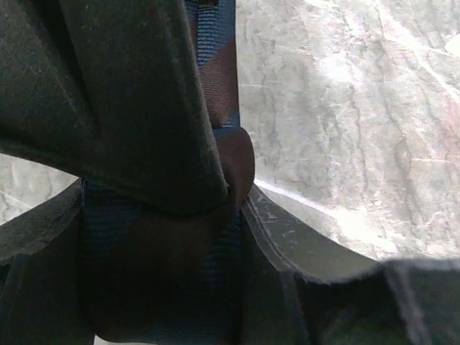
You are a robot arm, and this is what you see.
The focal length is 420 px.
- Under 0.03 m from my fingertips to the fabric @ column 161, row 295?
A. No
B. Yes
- A. No
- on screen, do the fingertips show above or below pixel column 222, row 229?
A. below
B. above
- B. above
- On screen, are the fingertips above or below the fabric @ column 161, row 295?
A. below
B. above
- B. above
